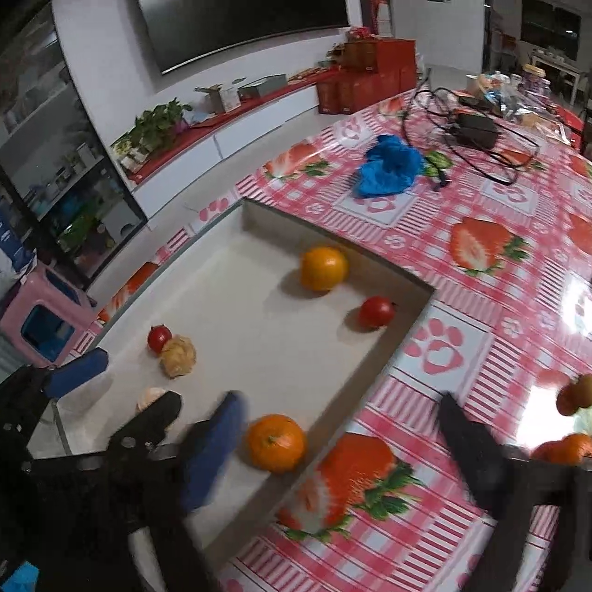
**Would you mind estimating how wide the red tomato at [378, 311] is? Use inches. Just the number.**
1.0

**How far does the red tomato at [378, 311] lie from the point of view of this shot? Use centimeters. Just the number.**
19.6

